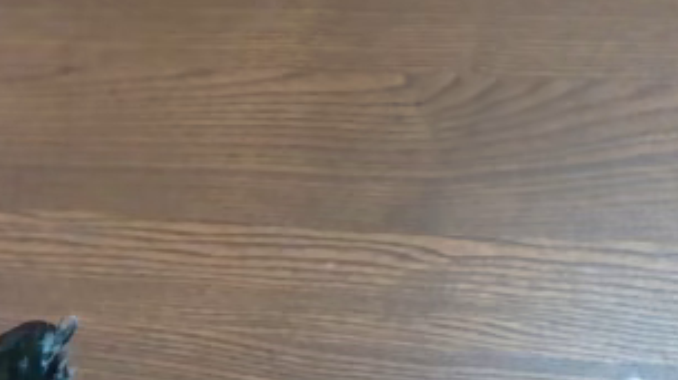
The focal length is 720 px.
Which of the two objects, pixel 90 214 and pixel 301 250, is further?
pixel 90 214

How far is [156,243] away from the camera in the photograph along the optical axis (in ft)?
1.645

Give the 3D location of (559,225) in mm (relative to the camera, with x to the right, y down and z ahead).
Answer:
(140, 22, 449)

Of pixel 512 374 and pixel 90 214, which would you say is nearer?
pixel 512 374

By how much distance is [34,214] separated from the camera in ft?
1.739

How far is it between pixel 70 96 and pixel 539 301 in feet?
1.237

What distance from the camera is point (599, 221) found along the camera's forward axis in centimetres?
44.5

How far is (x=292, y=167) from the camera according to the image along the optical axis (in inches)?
19.86

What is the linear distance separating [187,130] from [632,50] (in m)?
0.325

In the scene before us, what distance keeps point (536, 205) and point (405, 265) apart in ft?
0.303

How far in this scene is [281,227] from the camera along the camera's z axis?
0.487 metres

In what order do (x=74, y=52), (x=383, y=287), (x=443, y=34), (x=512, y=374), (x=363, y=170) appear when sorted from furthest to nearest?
1. (x=74, y=52)
2. (x=443, y=34)
3. (x=363, y=170)
4. (x=383, y=287)
5. (x=512, y=374)

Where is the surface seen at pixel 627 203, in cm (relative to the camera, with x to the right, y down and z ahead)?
(18.5, 0.9, 44.6)

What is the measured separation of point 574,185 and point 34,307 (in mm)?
358

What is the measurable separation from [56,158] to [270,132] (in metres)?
0.157

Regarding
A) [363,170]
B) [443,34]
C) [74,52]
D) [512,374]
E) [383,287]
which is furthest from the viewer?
[74,52]

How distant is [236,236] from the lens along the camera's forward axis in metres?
0.492

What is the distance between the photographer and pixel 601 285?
42.9cm

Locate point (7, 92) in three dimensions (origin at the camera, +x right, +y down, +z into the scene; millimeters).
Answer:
(-252, -77, 583)

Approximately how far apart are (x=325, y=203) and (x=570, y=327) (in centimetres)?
17.5

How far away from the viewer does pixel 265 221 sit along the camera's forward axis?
0.492 m

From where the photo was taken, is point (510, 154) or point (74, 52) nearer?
point (510, 154)

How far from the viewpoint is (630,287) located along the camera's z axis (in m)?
0.424
